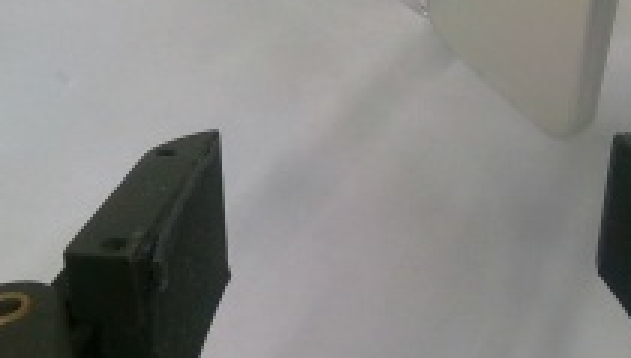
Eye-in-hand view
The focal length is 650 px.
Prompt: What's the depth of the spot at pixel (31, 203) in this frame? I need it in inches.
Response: The distance from the camera to the spot at pixel (31, 203) is 8.2in.

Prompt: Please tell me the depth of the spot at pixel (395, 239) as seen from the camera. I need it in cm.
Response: In camera coordinates, the spot at pixel (395, 239) has a depth of 25.2cm.

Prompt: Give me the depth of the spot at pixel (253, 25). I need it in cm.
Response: The z-distance from the camera to the spot at pixel (253, 25) is 29.1cm.

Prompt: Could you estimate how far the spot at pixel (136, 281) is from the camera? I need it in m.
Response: The camera is separated from the spot at pixel (136, 281) by 0.072m.

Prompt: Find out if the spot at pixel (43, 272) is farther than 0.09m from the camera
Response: yes

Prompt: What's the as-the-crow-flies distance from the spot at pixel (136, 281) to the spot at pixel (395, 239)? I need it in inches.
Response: The segment joining the spot at pixel (136, 281) and the spot at pixel (395, 239) has a length of 7.4in.

